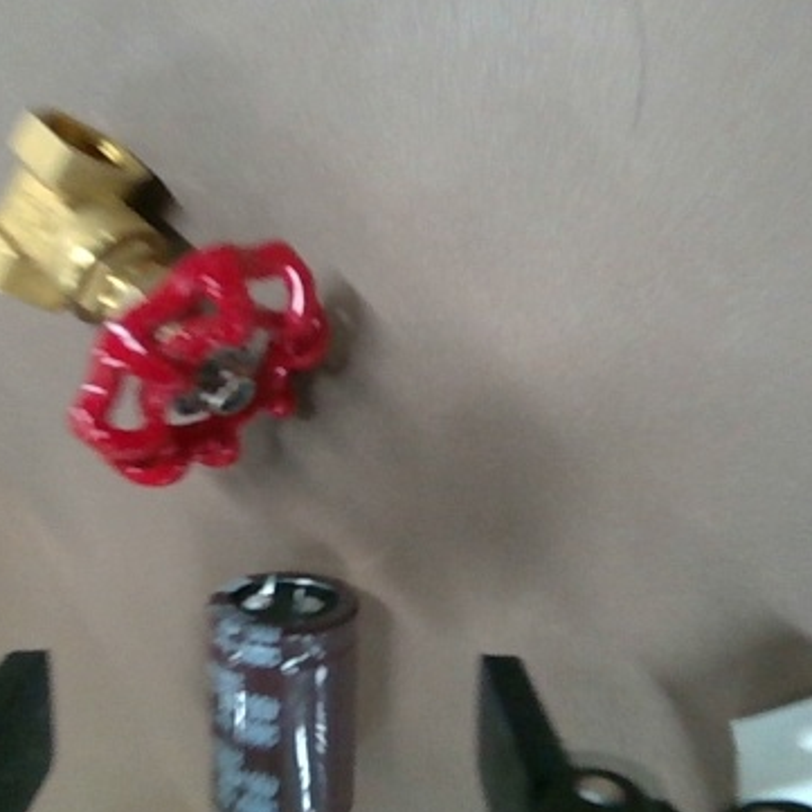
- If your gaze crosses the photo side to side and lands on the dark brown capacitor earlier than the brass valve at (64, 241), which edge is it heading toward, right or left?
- Left
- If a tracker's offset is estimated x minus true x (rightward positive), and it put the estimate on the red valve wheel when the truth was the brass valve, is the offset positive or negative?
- Positive
